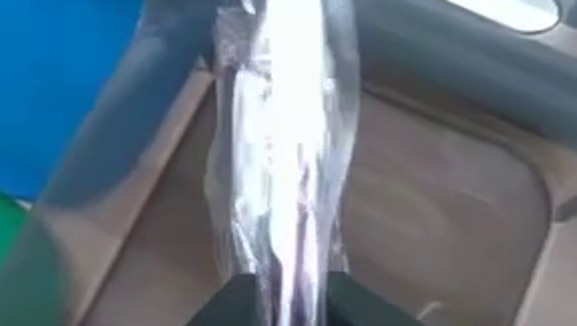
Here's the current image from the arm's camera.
How far is the toothbrush at pixel [280, 123] from point [372, 15]? No need to be exact.

The distance is about 9 centimeters.

I want to know how far the toothbrush at pixel [280, 123] is from the camera. No need to be exact.

It's roughly 11 centimeters from the lens.

How far from the camera would you say point [167, 47] is? No need to be exact.

22 centimeters or so.

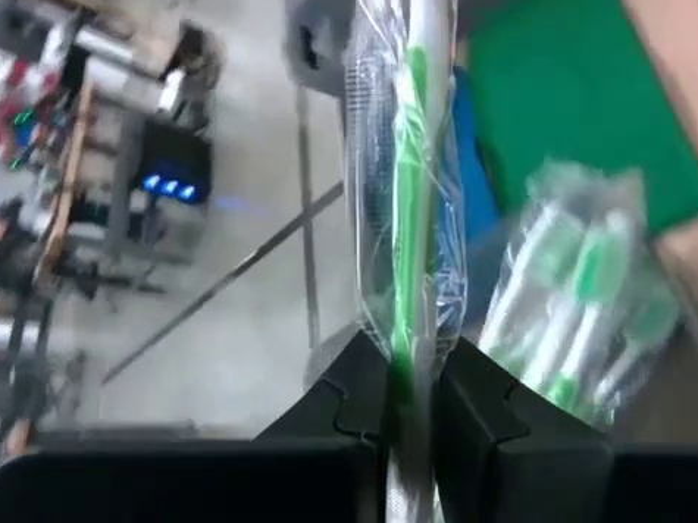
How far is point [224, 38] from point [562, 162]? No need to be exact.

The distance is about 416 centimeters.

I want to know how far point [212, 348] is from the camera. No need to be exact.

It's roughly 281 centimeters from the lens.

How far from the camera would you say point [100, 203] is? No need to be exact.

320 centimeters or so.

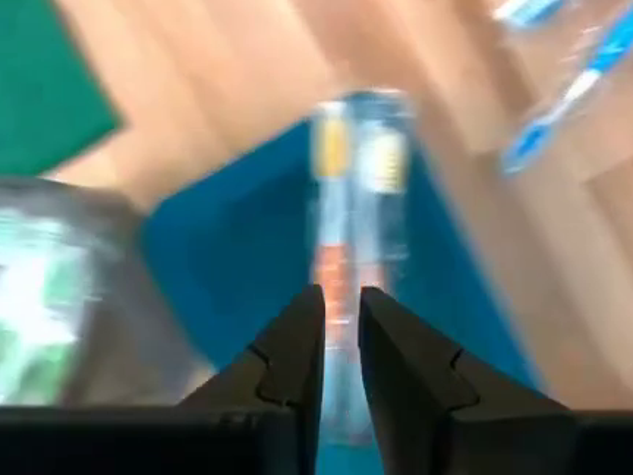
How far is the toothbrush at pixel [334, 279] from point [31, 103]? No need to be exact.

The distance is about 20 centimeters.

I want to know how far the toothbrush at pixel [334, 279] is from the camera. No need to be exact.

It's roughly 21 centimeters from the lens.

How far from the camera would you say point [550, 225] is? No need to be exact.

26 centimeters or so.

